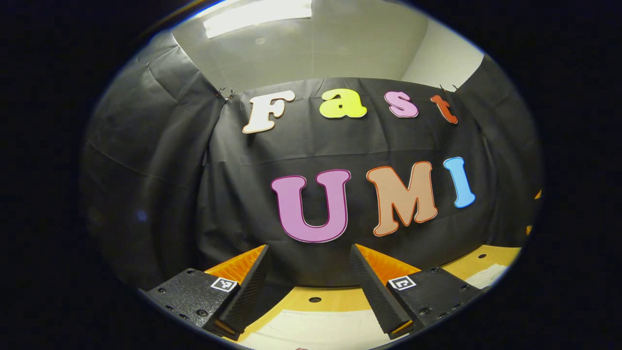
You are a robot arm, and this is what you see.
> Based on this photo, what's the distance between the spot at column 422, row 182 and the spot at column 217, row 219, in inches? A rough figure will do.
36 in
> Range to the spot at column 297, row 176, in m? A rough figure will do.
0.61 m
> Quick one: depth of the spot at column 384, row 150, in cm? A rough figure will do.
62 cm
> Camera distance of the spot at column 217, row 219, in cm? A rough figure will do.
57 cm
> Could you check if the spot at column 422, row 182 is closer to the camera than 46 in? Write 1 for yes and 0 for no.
1
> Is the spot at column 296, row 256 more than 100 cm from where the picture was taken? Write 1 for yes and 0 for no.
0
